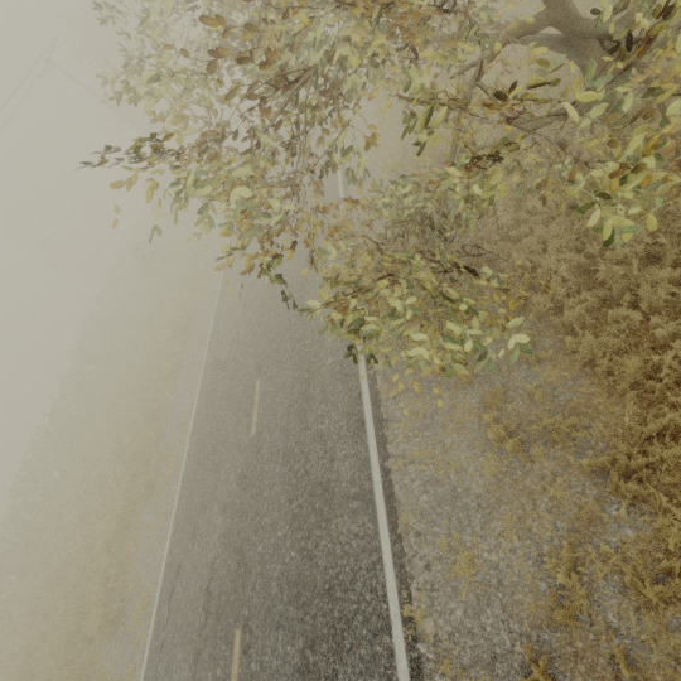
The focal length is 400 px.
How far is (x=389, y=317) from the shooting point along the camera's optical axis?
14.2 feet

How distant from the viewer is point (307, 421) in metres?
9.57

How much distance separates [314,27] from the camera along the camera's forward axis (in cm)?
379

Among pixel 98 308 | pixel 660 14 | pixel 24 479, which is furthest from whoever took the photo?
pixel 98 308

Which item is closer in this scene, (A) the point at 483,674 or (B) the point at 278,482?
(A) the point at 483,674

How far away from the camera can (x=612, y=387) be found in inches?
237

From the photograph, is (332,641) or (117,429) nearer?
(332,641)

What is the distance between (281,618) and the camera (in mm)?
7558

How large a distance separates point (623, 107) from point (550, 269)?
4612 millimetres

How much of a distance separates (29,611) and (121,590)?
294 inches

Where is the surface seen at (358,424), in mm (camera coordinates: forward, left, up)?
(8540, -362, -1733)

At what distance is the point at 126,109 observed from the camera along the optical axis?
34181 mm

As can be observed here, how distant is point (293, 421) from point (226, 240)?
539 inches

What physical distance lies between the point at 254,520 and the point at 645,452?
294 inches

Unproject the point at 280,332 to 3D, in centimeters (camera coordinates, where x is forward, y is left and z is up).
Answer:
(1219, 184, 27)

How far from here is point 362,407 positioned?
8.69 metres

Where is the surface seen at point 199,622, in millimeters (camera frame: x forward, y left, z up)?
(8939, 3058, -6063)

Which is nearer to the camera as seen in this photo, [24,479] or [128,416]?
[128,416]

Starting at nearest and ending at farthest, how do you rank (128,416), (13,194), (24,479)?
(128,416) → (24,479) → (13,194)

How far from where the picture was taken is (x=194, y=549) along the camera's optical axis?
10.3 metres
